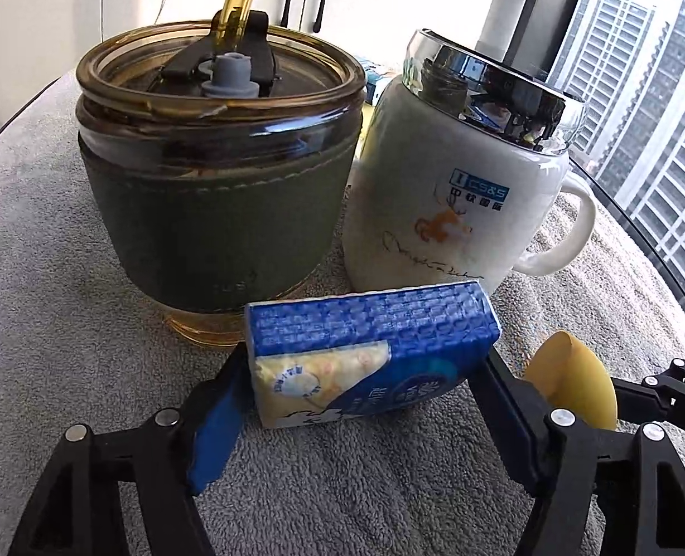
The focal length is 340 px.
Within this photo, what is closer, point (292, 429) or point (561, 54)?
point (292, 429)

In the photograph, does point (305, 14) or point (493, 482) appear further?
point (305, 14)

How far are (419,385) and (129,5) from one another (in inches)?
28.32

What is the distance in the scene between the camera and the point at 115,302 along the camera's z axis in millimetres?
140

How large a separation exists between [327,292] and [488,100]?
0.113m

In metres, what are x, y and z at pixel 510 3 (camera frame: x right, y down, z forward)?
(0.361, -0.600, 0.506)

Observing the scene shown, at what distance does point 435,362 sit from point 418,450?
0.176 ft

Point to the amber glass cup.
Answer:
(215, 170)

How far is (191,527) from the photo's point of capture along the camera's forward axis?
4.5cm

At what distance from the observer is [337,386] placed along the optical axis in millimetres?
89

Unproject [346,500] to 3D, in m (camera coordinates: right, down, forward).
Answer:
(0.000, 0.082, 0.107)

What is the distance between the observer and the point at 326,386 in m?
0.088

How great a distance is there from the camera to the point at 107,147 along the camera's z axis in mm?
66

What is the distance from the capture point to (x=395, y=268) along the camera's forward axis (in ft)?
0.497

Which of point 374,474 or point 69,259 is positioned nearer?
point 374,474

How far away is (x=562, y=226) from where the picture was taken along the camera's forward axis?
25.5 centimetres

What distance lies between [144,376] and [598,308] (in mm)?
274

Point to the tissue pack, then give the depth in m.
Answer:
[374, 348], 0.089 m

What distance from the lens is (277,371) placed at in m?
0.082
